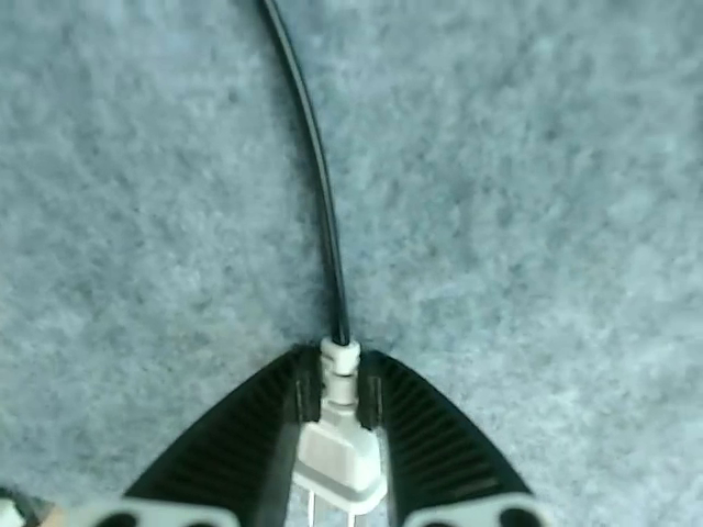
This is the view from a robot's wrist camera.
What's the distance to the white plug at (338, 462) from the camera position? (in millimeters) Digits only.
126
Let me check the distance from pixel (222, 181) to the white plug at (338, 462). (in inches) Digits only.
3.0
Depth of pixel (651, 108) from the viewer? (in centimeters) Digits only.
10.1
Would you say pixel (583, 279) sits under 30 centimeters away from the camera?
yes
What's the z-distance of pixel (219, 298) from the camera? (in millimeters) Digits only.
124
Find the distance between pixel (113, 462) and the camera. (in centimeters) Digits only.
14.9
